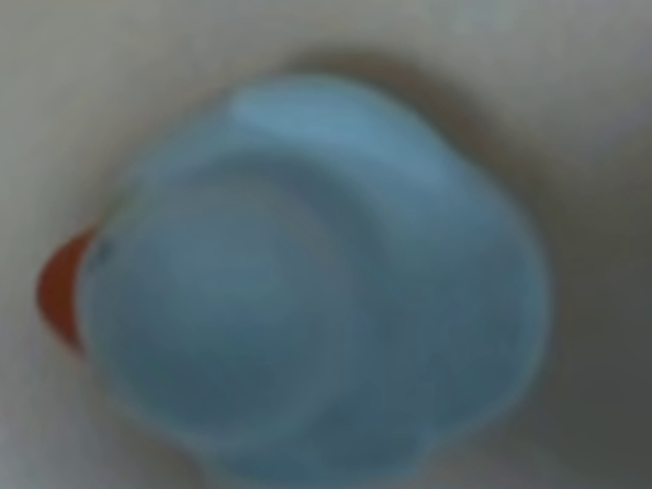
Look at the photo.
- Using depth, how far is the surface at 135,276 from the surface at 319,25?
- around 45 millimetres
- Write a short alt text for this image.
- Blurry top-down close-up of a blue toy duck on a plain surface.
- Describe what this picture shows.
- A blurry view from above of a light blue toy duck with an orange-red beak, resting on a plain pale surface.
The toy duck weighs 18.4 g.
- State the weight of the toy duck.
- 18.4 g
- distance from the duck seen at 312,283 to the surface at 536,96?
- around 43 millimetres
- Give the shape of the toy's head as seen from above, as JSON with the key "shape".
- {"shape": "round"}
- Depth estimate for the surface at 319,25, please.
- around 195 millimetres
